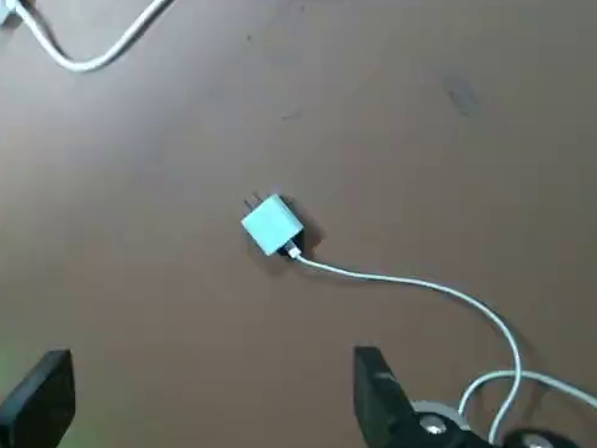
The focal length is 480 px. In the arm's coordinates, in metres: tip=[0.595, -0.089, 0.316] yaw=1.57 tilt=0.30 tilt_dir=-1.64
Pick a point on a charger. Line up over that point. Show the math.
Charger: pixel (273, 222)
Where the gripper would land: (332, 212)
Gap right in the picture ≈ -0.050 m
Gap up in the picture ≈ -0.007 m
Picture right, in the arm's axes = (cos(yaw), sin(yaw)) = (cos(1.57), sin(1.57)) = (0.001, 1.000)
Picture up, in the arm's axes = (-sin(yaw), cos(yaw)) = (-1.000, 0.001)
Move = gap right × picture right + gap up × picture up = -0.050 × (0.001, 1.000) + (-0.007) × (-1.000, 0.001) = (0.007, -0.050) m
Goal = tip + move = (0.595, -0.089) + (0.007, -0.050) = (0.602, -0.139) m
Distance to move = √(0.007² + (-0.050)²) = 0.050 m
Lined up before moving (within 0.02 m)? 0.050 ≥ 0.02, so no
